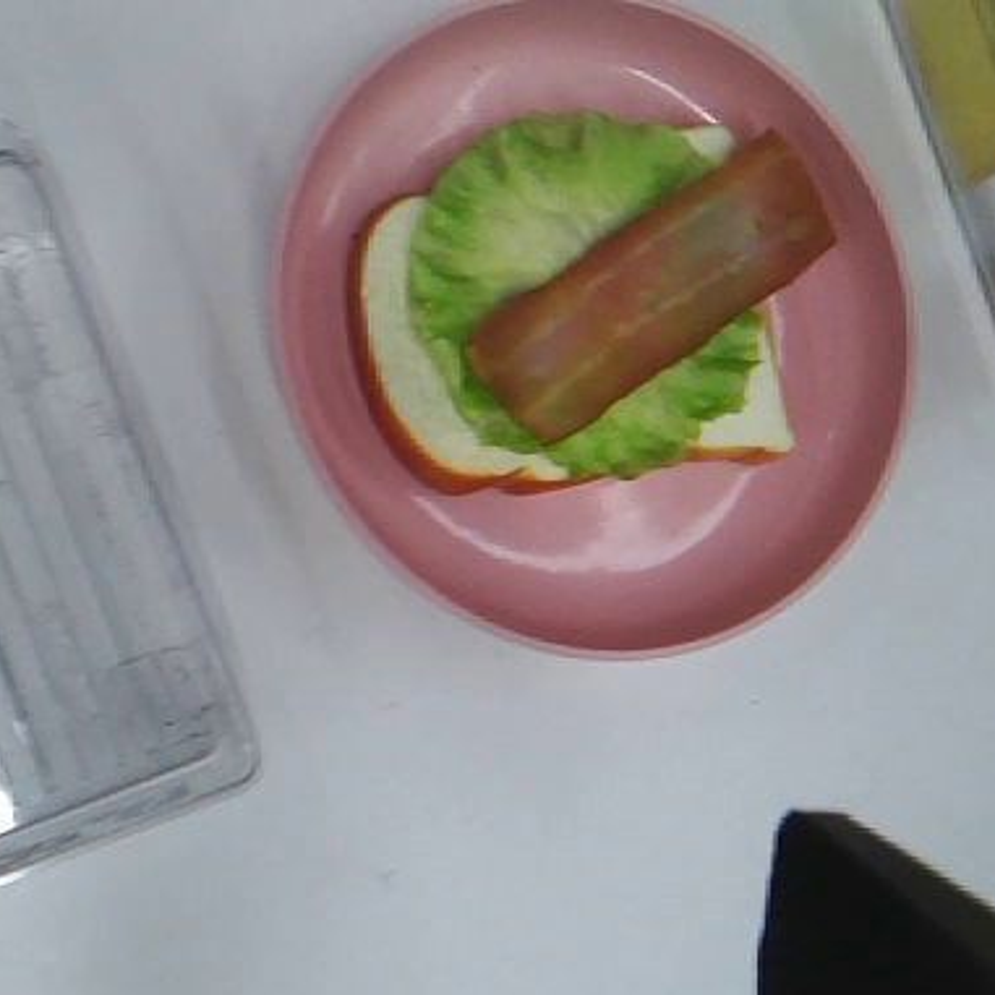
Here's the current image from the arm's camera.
### The plate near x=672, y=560: still ahead of the fingertips after they advance 8 in in the direction they face?
(A) No (B) Yes
(B)

### Does the plate appear on the right-hand side relative to the gripper?
(A) No (B) Yes
(B)

